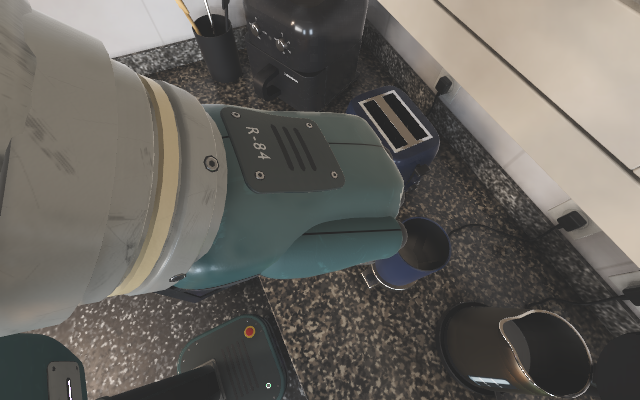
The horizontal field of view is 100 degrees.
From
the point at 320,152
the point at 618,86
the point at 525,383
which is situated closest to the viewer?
the point at 320,152

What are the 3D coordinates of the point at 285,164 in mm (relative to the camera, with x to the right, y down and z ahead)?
(-11, -12, 89)

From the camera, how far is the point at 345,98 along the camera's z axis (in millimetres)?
922

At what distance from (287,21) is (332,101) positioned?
0.317m

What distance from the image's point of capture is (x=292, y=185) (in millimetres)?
87

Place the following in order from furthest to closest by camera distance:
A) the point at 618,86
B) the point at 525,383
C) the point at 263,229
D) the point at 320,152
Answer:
the point at 525,383 > the point at 618,86 > the point at 320,152 > the point at 263,229

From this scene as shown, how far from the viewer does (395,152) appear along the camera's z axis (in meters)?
0.595

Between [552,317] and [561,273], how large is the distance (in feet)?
1.040

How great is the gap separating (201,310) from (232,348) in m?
0.384

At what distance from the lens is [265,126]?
0.307 ft

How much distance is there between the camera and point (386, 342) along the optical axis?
60.2 cm

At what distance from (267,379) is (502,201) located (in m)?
1.100

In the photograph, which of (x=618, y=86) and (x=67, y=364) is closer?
(x=618, y=86)

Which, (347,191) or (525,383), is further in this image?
(525,383)

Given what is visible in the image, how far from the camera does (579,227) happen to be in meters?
0.587

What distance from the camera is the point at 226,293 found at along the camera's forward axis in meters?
1.490

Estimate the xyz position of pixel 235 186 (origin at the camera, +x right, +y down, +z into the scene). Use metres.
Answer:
(-0.024, -0.004, 0.076)

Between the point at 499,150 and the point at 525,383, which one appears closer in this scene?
the point at 525,383

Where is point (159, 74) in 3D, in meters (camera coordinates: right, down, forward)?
(-0.555, -0.434, 0.938)

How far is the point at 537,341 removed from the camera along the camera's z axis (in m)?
0.524

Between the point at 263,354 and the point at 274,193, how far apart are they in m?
1.288

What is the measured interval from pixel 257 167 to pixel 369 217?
0.052 m

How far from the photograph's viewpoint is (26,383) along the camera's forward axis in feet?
0.795
